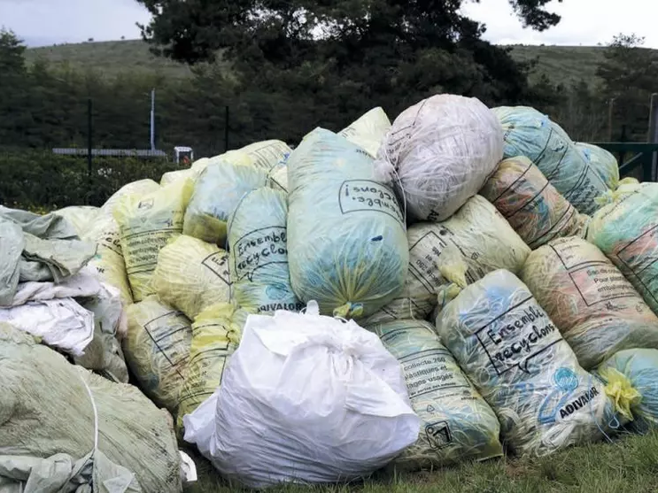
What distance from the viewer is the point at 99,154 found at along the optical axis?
489 inches

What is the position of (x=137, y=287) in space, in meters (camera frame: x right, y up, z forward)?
(-0.95, -0.20, 3.88)

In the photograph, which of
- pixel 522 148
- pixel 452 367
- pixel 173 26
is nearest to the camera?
pixel 452 367

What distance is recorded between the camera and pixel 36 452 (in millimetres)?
2188

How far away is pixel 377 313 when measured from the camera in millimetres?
3279

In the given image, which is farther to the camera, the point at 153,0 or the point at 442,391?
the point at 153,0

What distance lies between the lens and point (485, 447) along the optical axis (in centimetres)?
288

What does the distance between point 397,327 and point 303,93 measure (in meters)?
13.7

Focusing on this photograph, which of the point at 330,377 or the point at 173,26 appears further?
the point at 173,26

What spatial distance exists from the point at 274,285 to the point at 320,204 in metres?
0.39

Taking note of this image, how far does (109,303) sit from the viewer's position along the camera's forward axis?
333 cm

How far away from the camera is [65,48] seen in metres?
59.0

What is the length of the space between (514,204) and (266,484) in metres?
1.74

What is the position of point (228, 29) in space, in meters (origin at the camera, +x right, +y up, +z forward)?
(-2.22, 4.78, 17.19)

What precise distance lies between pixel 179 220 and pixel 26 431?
72.1 inches

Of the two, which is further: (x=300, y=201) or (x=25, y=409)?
(x=300, y=201)

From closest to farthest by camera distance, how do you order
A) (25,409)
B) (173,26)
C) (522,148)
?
1. (25,409)
2. (522,148)
3. (173,26)

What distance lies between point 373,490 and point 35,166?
31.8 ft

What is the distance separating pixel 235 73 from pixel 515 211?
14721mm

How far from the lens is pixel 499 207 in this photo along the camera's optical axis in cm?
363

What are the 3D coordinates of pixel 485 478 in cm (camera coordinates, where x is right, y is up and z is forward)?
(54, -80, 269)

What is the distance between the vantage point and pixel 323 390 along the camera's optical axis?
2.56 meters

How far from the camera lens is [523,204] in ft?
11.8
